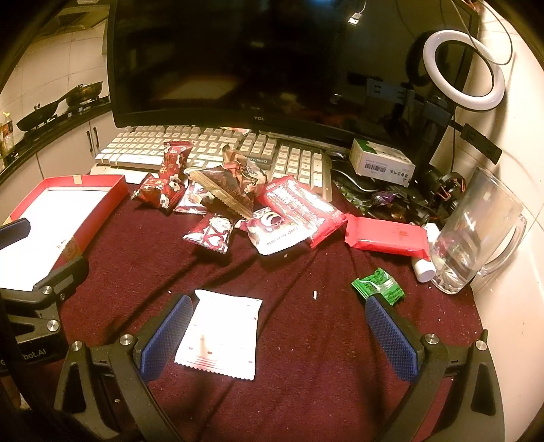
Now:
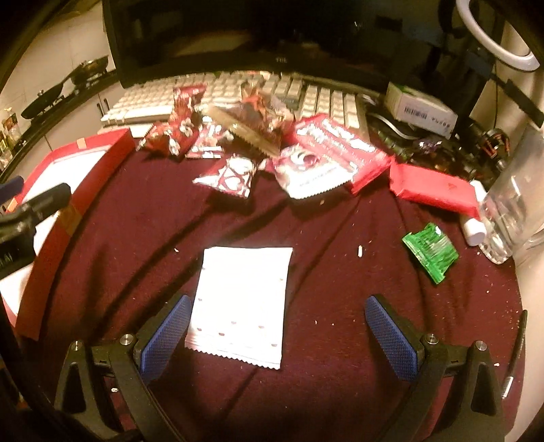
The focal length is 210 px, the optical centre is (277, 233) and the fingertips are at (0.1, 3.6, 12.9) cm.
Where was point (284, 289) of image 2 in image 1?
[256, 324]
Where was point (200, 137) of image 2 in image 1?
[186, 193]
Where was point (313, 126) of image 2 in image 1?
[281, 188]
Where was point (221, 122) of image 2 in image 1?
[205, 186]
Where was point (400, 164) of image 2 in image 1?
[357, 217]
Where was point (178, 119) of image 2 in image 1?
[167, 173]
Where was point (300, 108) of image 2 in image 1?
[272, 168]
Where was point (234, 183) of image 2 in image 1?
[215, 240]
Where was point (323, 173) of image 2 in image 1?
[286, 233]
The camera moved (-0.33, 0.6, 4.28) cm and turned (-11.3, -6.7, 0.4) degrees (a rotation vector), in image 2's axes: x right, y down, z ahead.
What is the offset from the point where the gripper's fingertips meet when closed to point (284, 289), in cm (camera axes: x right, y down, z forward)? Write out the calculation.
Match in image 1: (256, 324)
Lens distortion: too large to triangulate
Depth ≈ 11.5 cm
Right of the camera = (x − centre x) × depth / focal length = (284 − 277) × 11.5 / 210 = 0.4 cm
Down from the camera = (y − centre y) × depth / focal length = (289 − 233) × 11.5 / 210 = 3.1 cm
Offset = (right, down, depth) − fingertips = (0.4, 3.1, 11.5) − (0.1, 3.6, 12.9) = (0.3, -0.5, -1.4) cm
Between the fingers? yes
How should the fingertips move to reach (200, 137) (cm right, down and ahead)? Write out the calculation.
Match in image 1: (186, 193)
Lens distortion: too large to triangulate
Depth ≈ 20.2 cm
Right of the camera ≈ -8.4 cm
Down from the camera ≈ -10.5 cm
Offset = (right, down, depth) − fingertips = (-8.4, -10.5, 20.2) − (0.1, 3.6, 12.9) = (-8.5, -14.1, 7.3) cm
Between the fingers? no
